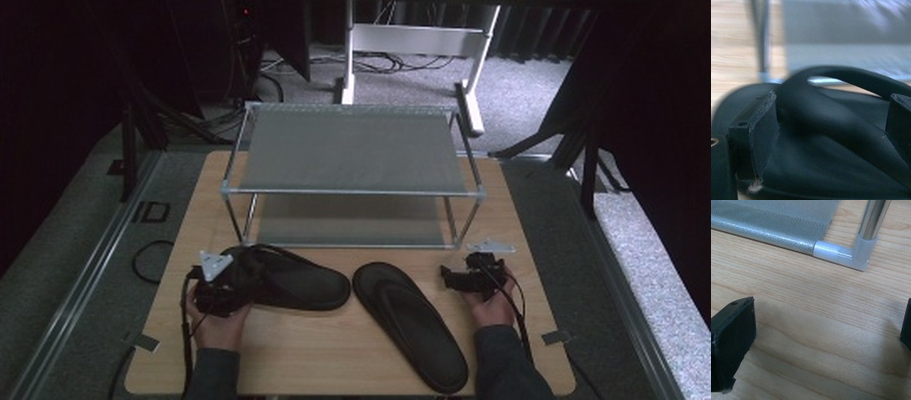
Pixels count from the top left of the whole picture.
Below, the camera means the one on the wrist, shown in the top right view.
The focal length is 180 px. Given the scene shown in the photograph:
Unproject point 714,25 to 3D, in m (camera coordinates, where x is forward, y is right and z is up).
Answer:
(0.282, -0.148, 0.115)

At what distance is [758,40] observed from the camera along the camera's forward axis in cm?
26.9

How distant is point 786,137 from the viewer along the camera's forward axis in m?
0.166

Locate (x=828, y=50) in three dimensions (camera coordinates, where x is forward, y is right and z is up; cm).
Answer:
(26.4, 2.6, 7.2)

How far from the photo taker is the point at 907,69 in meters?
0.255

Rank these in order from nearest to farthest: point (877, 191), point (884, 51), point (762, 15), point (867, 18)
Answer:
point (877, 191) → point (884, 51) → point (762, 15) → point (867, 18)

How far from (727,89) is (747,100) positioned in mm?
34

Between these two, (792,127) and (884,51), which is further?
(884,51)

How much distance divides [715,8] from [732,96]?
0.684ft

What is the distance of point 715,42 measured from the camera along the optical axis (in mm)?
257

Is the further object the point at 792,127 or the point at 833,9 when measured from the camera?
the point at 833,9

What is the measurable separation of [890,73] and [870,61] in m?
0.034

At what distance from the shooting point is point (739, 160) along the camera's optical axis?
2.74 inches

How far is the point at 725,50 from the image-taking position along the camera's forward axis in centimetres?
24.8

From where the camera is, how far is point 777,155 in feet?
0.503

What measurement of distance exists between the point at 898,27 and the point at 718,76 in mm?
313

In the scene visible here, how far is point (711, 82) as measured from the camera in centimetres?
21.1
